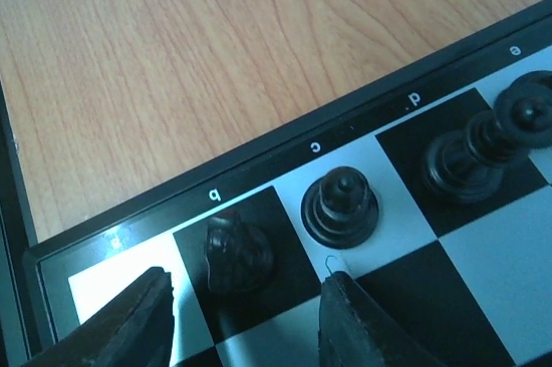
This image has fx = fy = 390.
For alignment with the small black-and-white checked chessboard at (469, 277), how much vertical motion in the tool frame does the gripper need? Nudge it 0.003 m up.
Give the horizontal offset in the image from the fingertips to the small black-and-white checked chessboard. About 0.054 m to the right.
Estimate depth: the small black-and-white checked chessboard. Roughly 0.095 m.
